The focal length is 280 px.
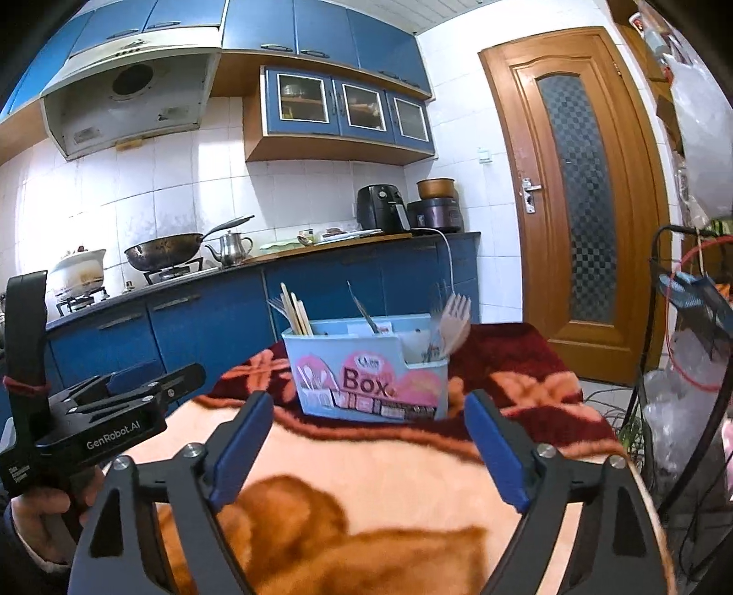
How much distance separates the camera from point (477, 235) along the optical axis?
150.6 cm

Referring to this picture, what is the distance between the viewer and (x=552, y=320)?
123.3 centimetres

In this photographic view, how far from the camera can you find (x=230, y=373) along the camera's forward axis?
476 millimetres

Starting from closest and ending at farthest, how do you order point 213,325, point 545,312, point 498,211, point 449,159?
point 213,325 < point 545,312 < point 498,211 < point 449,159

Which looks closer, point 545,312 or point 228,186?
point 228,186

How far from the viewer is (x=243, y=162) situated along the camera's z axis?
45.27 inches

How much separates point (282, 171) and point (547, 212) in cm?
135.7

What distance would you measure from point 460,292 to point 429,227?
1.287ft

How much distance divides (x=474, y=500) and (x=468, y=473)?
32 mm

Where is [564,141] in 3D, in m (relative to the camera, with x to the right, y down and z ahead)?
(0.943, -0.844, 0.896)

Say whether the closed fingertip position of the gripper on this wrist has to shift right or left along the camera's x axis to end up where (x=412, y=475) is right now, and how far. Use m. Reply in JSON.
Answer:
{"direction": "right", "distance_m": 0.039}

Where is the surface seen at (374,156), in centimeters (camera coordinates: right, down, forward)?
(4.0, -96.2, 148.0)

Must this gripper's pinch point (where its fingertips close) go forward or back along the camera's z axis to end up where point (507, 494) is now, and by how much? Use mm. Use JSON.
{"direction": "back", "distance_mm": 64}

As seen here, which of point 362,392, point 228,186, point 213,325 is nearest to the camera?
point 362,392

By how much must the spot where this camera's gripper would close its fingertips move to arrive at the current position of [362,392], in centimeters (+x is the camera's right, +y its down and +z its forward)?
(-0.7, 4.8, 17.8)

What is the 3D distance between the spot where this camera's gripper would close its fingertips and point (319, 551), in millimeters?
140

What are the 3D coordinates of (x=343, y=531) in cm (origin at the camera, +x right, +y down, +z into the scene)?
(-1.8, 16.3, 16.8)

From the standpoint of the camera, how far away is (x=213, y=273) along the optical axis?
705 millimetres

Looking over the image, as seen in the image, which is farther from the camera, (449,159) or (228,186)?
(449,159)

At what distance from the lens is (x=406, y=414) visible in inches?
11.91

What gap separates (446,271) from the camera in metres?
1.382

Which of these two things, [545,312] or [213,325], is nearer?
[213,325]

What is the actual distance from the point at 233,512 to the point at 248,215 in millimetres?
1313

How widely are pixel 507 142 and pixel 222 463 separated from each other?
161.8 cm

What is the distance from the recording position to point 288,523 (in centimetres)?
17.7

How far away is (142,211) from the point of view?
88.6 centimetres

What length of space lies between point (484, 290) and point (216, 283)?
1444mm
